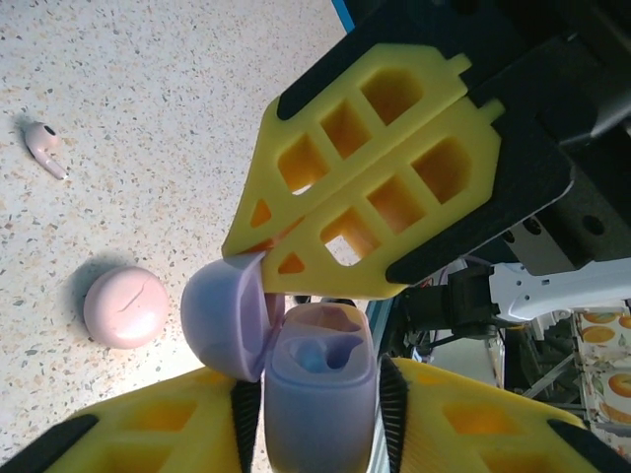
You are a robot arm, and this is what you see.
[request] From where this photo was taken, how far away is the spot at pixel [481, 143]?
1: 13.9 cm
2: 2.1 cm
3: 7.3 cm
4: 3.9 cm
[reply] 3: 7.3 cm
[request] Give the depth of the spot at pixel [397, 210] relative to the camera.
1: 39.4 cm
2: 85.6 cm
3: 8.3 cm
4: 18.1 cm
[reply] 3: 8.3 cm
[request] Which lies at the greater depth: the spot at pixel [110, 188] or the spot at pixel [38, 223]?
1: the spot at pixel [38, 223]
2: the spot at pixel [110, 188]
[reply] 2: the spot at pixel [110, 188]
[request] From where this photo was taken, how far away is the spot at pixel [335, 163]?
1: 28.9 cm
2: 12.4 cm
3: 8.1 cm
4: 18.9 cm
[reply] 3: 8.1 cm
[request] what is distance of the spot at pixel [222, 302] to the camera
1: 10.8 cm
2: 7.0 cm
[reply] 2: 7.0 cm
